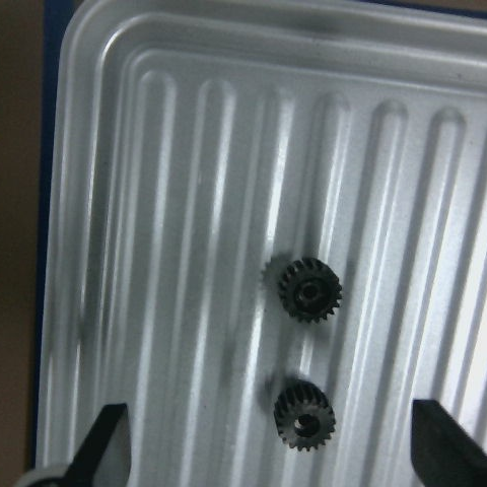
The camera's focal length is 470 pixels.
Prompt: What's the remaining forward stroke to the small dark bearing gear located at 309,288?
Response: 0.9 cm

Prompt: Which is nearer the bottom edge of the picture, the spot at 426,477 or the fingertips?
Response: the spot at 426,477

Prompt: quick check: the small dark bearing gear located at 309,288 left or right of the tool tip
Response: right

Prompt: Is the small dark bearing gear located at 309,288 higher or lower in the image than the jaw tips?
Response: higher

